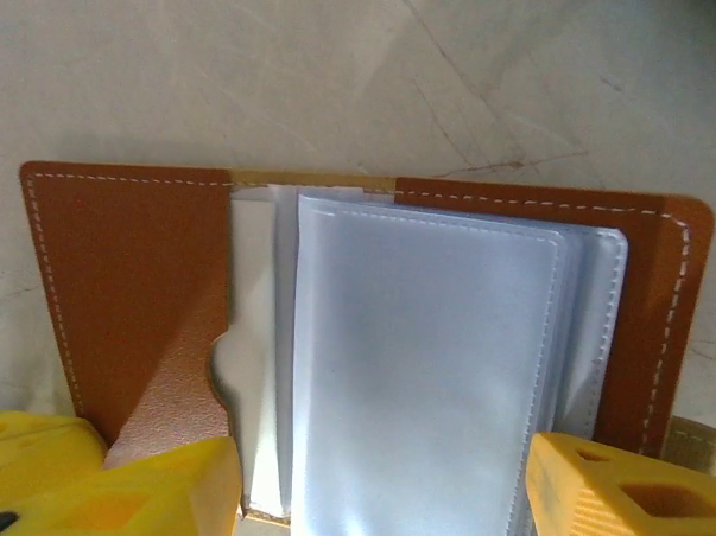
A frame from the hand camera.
### Turning the camera which way, left or right, would fail to move the card holder at pixel column 131, row 285 toward the centre of the frame?
1: left
2: right
2

### After exchanging the two side halves of this picture, would the left half contain the part of the card holder at pixel column 131, row 285?
1: yes
2: no
2

